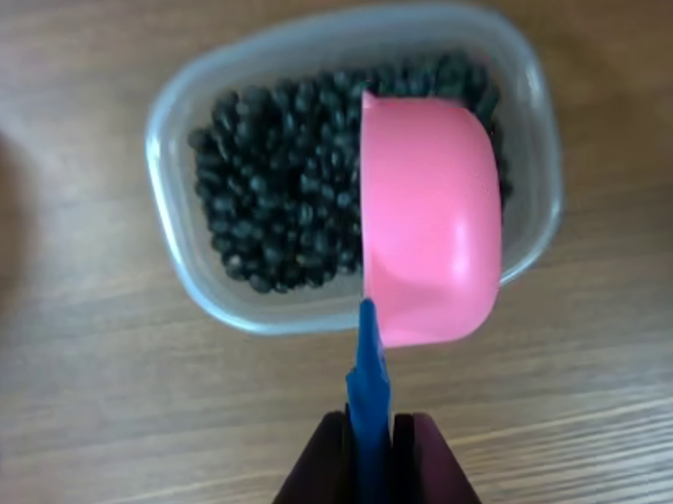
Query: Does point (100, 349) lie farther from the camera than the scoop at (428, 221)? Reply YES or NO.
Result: YES
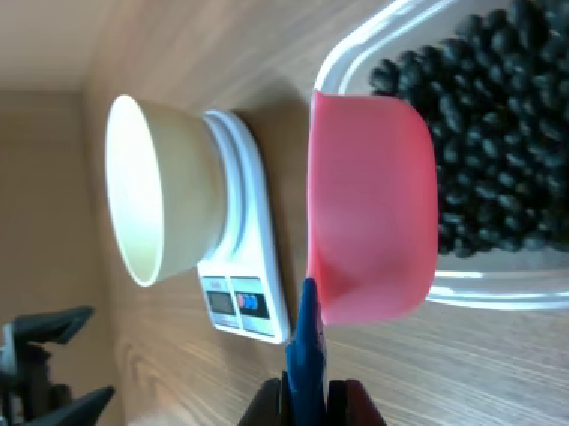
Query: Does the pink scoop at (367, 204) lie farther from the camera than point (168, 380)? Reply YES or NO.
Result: NO
